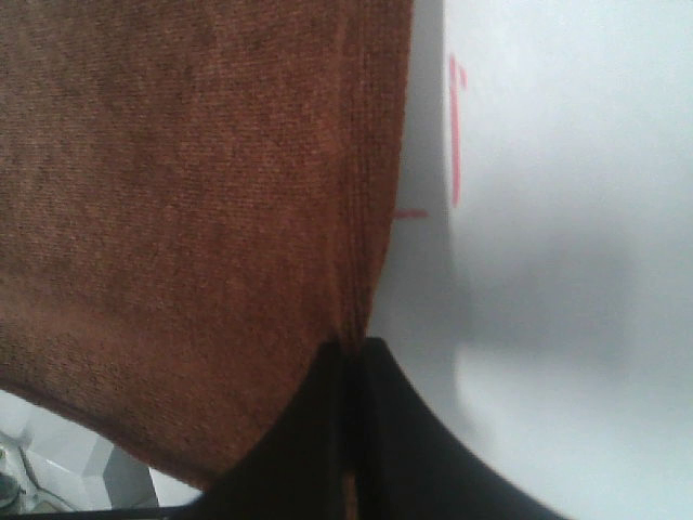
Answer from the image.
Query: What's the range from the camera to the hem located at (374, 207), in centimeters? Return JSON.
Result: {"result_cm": 13.1}
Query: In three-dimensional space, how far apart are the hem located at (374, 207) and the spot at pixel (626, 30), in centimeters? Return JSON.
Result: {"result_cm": 6.2}
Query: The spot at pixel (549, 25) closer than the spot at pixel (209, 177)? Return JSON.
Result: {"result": true}
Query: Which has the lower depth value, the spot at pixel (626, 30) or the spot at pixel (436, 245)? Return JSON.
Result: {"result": "spot at pixel (626, 30)"}
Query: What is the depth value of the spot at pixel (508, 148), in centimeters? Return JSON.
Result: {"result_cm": 11.9}
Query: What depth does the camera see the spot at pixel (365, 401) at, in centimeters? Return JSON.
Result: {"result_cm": 9.3}
